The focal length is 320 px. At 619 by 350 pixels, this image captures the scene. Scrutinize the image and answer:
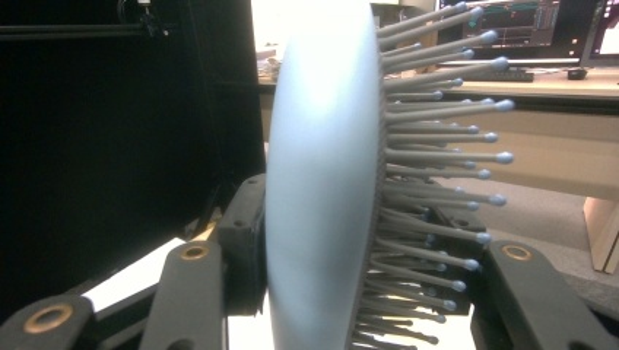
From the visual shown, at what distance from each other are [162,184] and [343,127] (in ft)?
4.856

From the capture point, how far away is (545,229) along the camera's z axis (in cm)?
158.8

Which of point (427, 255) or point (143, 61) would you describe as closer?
point (427, 255)

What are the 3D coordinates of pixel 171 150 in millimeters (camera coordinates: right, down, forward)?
(-605, -106, 1394)

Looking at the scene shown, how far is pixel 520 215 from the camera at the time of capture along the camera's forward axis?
1.718 metres

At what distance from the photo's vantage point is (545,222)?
1.639 m

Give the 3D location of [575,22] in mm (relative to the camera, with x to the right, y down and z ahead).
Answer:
(1106, -633, 1308)

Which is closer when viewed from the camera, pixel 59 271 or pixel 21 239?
pixel 21 239

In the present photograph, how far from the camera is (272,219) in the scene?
6.9 cm

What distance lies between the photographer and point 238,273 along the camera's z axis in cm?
7.8

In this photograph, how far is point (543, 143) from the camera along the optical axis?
126.9 centimetres

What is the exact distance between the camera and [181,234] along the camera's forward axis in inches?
59.49

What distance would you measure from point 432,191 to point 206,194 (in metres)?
1.597

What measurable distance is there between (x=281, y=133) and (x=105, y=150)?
134.5 centimetres

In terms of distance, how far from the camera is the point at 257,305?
0.262ft

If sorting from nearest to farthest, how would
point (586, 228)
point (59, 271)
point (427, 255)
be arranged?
1. point (427, 255)
2. point (59, 271)
3. point (586, 228)

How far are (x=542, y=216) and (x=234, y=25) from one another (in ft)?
5.929

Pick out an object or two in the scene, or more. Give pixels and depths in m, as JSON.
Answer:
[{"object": "hairbrush", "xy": [321, 175], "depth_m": 0.060}]
